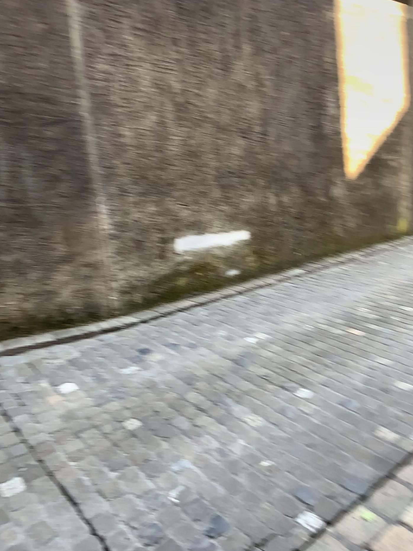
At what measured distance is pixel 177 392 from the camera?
103 inches

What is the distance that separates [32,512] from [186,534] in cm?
59

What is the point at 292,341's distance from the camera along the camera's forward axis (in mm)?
3319

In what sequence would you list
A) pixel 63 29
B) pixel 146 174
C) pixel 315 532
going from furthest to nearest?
pixel 146 174 → pixel 63 29 → pixel 315 532

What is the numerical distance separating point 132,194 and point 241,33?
1.89 meters

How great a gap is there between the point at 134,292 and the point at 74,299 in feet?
1.64

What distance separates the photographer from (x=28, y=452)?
6.94 feet

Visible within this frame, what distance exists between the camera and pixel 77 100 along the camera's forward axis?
3.23 meters

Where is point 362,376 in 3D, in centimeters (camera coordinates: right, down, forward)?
(93, 61, 282)

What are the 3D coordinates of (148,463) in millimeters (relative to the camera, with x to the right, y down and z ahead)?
(-252, 814, 2050)

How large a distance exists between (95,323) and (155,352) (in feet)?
2.14

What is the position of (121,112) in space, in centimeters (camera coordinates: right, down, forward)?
(-62, -119, 346)

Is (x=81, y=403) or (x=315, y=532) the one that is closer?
(x=315, y=532)

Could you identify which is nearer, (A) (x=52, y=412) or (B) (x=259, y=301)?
(A) (x=52, y=412)

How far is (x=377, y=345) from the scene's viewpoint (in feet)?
10.7

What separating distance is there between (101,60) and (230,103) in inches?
52.6

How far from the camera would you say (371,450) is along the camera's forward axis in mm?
2161

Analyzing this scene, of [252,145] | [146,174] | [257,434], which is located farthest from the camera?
[252,145]

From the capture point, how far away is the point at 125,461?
81.1 inches

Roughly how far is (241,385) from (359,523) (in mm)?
1070

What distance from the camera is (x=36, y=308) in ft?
10.8

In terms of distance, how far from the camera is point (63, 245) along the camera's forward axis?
131 inches

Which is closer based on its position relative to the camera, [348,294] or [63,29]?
[63,29]
